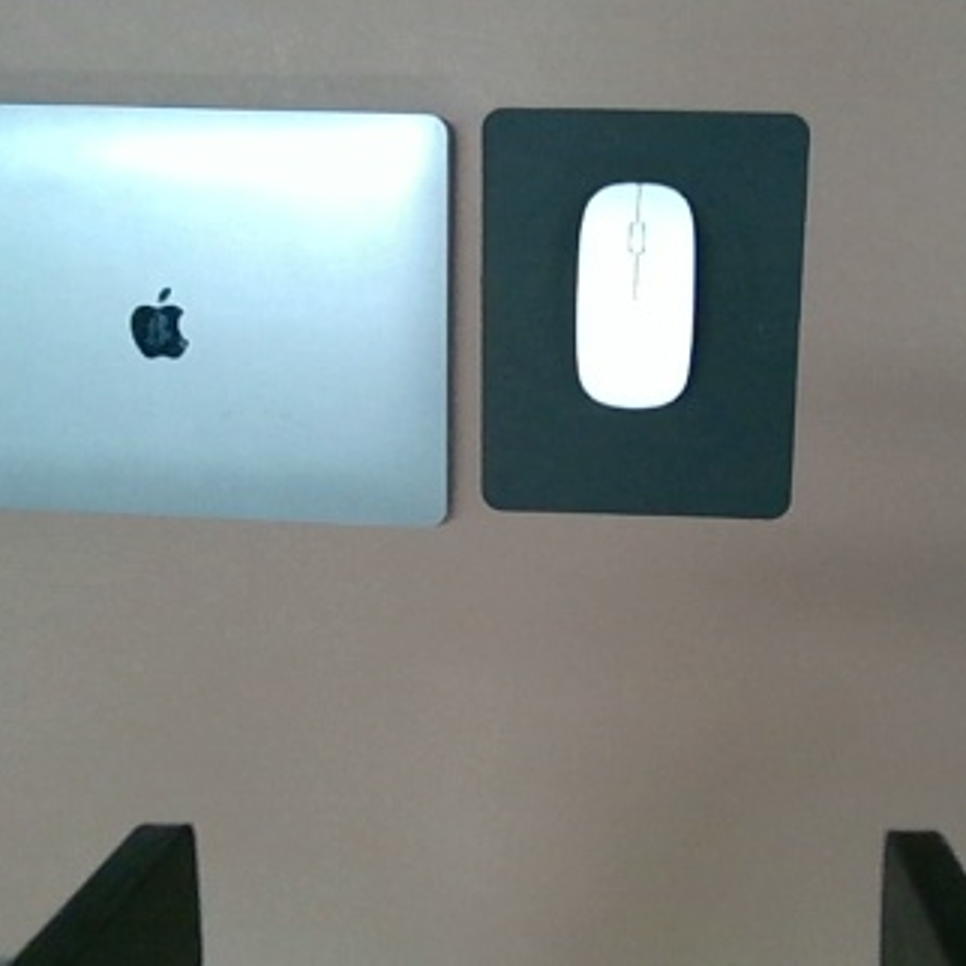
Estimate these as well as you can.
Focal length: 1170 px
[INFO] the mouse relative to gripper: 0.023 metres right, 0.137 metres up, 0.428 metres forward
